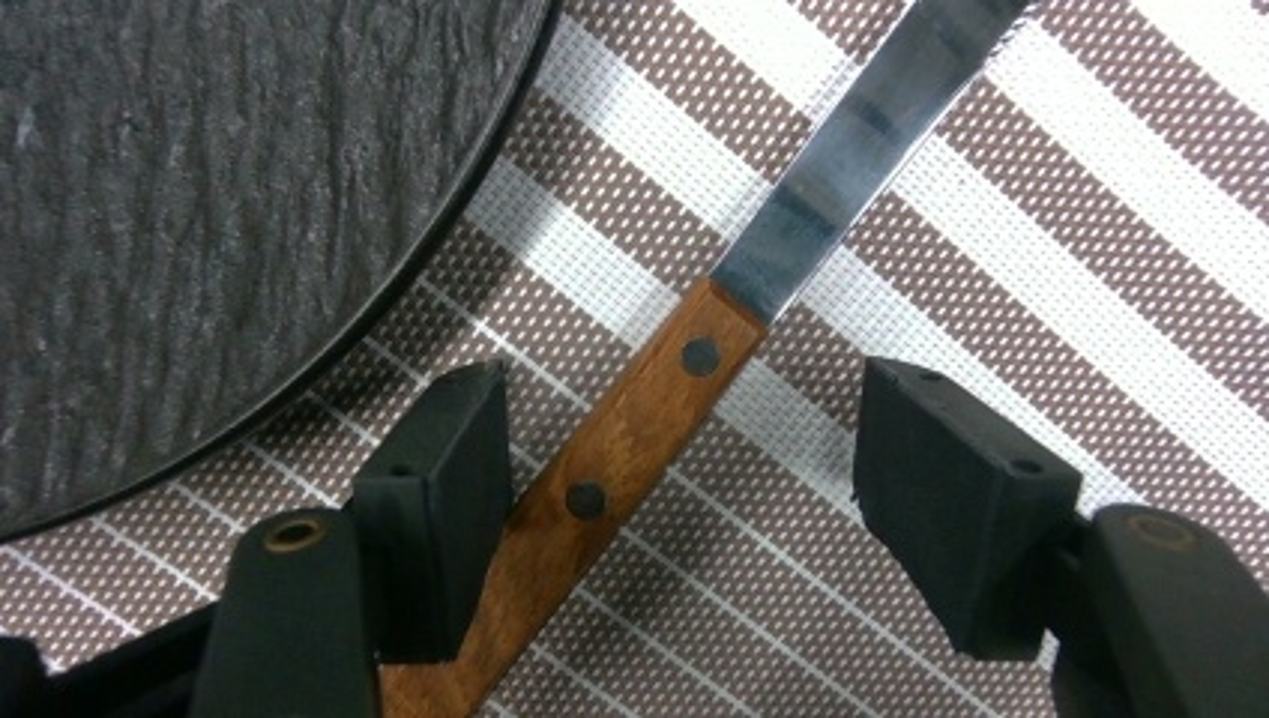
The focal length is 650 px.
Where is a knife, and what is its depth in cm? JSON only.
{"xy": [588, 492], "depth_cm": 10.1}
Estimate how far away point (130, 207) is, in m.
0.093
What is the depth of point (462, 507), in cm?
7.2
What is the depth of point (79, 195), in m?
0.094
